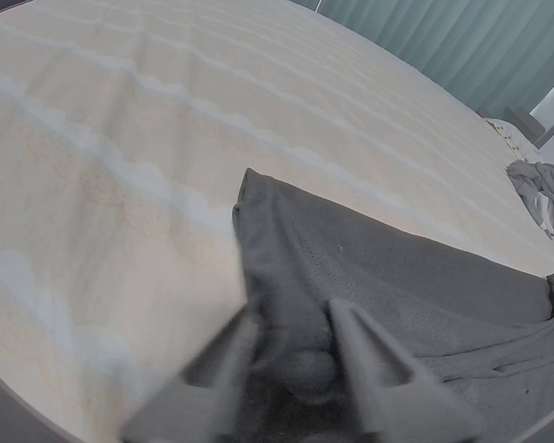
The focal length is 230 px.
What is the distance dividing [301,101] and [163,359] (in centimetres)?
22.2

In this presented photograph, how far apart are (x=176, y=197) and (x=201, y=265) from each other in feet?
0.124

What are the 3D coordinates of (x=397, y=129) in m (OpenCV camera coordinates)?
(0.156, -0.116, 0.255)

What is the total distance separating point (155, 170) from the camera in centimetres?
11.5

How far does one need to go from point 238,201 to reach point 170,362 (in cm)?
7.9

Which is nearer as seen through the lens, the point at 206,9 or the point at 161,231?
the point at 161,231

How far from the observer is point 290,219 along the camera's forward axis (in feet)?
0.376

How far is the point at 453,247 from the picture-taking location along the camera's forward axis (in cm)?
15.3

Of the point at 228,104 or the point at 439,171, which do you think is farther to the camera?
the point at 439,171

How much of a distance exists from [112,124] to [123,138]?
0.051ft

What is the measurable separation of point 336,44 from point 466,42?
4.130ft

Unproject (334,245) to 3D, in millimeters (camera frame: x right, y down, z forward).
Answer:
(30, 13, 118)

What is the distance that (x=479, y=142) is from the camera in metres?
0.466

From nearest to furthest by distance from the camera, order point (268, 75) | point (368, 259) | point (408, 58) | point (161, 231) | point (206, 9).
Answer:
point (161, 231) < point (368, 259) < point (268, 75) < point (206, 9) < point (408, 58)

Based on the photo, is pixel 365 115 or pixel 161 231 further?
pixel 365 115

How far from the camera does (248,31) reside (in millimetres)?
282

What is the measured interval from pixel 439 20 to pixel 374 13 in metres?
0.407

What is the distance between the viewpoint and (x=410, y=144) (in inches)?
9.55

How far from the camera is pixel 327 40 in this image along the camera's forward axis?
43.4 cm

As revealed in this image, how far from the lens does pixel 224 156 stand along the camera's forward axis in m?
0.137

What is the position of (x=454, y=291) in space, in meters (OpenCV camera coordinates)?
(0.120, 0.052, 0.129)

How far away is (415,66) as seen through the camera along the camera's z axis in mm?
1079

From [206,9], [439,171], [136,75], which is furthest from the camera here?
[206,9]
